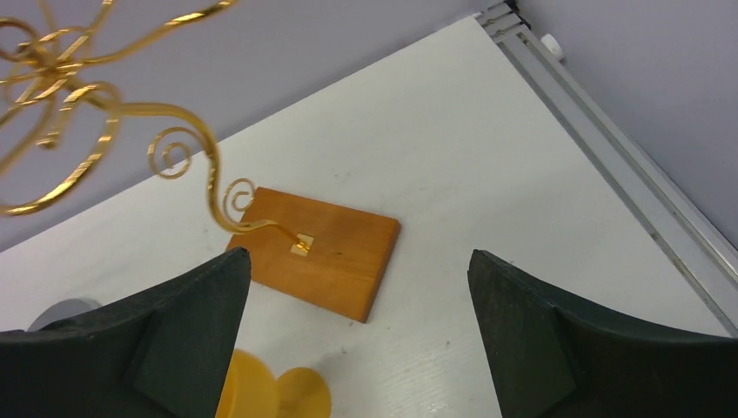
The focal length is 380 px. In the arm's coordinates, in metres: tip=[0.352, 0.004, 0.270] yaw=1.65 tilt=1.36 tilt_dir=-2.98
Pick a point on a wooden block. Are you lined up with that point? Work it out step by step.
Wooden block: at (332, 278)
Going straight down, the gripper lands at: (450, 344)
Error right in the image ~ -0.122 m
Error up in the image ~ 0.073 m
Image right, in the arm's axes = (cos(yaw), sin(yaw)) = (cos(1.65), sin(1.65)) = (-0.079, 0.997)
Image up, in the arm's axes = (-sin(yaw), cos(yaw)) = (-0.997, -0.079)
Move = error right * image right + error up * image up = -0.122 * (-0.079, 0.997) + 0.073 * (-0.997, -0.079) = (-0.063, -0.127) m
Target = tip + move = (0.352, 0.004) + (-0.063, -0.127) = (0.289, -0.123) m
Distance to move = sqrt((-0.063)**2 + (-0.127)**2) = 0.142 m
Lined up (within 0.02 m)? 0.142 >= 0.02, so no
